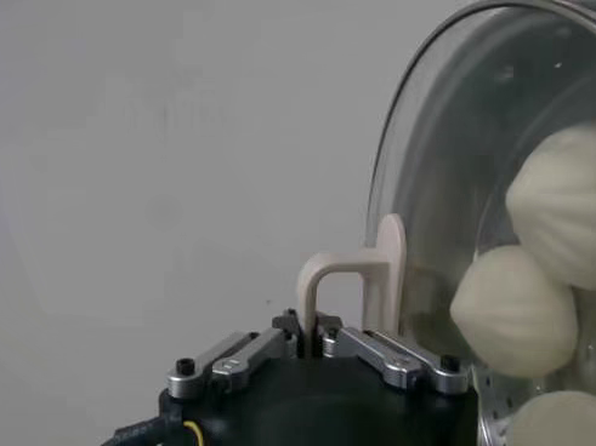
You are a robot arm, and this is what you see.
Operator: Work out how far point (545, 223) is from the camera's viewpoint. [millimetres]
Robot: About 176 millimetres
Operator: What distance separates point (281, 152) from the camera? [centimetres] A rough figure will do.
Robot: About 49 centimetres
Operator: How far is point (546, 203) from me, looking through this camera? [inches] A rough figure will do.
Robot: About 7 inches
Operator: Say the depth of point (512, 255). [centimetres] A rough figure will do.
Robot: About 24 centimetres
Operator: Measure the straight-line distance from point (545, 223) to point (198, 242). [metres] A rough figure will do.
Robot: About 0.40 metres
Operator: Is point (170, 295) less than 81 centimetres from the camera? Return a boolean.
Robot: True
